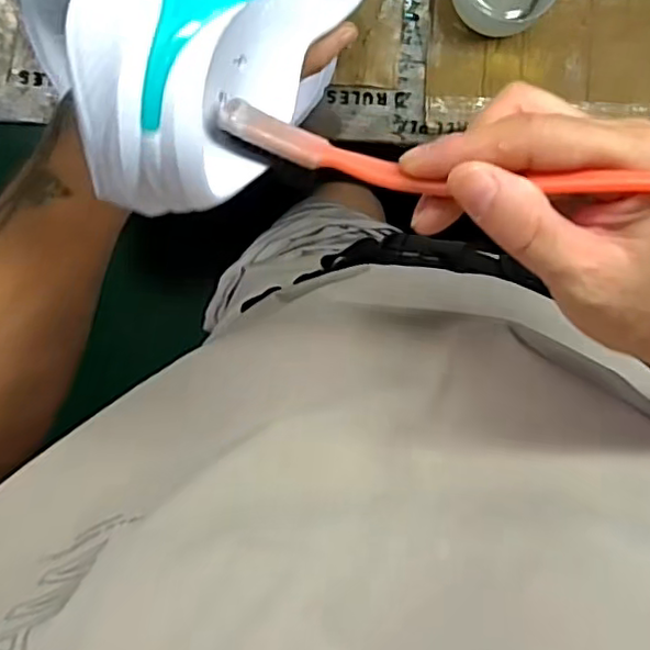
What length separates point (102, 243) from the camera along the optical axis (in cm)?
39.0

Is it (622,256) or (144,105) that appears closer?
(144,105)

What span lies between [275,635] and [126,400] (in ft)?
0.489

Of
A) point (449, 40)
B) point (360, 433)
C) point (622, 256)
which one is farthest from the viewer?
point (449, 40)

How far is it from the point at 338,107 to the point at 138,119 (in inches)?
18.60

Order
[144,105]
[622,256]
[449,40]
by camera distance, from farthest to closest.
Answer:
[449,40], [622,256], [144,105]

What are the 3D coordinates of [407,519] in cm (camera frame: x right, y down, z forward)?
(3.5, 7.0, 27.6)

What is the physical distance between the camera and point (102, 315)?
89.7cm

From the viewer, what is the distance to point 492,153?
0.214 meters

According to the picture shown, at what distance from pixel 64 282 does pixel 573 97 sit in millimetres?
470

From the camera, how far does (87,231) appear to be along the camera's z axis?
38.2cm

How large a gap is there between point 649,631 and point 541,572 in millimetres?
38

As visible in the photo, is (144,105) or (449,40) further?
(449,40)

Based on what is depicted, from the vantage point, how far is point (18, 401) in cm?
40.6

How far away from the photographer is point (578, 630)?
226 millimetres

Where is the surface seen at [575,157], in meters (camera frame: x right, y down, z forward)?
(0.084, -0.056, 0.207)

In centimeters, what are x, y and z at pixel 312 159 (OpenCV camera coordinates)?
(-0.4, -6.1, 24.2)

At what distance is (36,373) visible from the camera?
1.330 ft

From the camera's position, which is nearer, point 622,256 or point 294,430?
point 622,256

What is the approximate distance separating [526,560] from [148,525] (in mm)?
132

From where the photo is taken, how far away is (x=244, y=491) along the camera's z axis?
284mm

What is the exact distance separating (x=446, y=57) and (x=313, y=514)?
471 millimetres

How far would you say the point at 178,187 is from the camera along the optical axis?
0.665 ft
